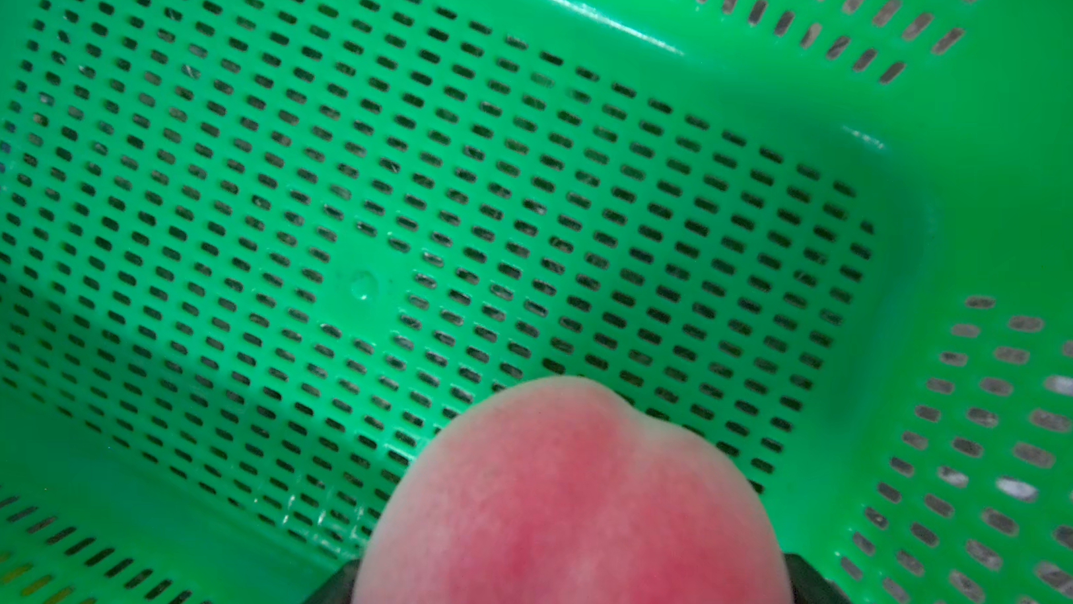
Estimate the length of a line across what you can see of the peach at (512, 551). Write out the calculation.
Actual span ≈ 6.8 cm
Edge pixels: (366, 551), (779, 551)
Span in the image = 779 - 366 = 413 px
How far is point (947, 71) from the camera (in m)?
0.101
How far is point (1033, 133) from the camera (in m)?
0.097
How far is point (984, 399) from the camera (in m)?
0.103
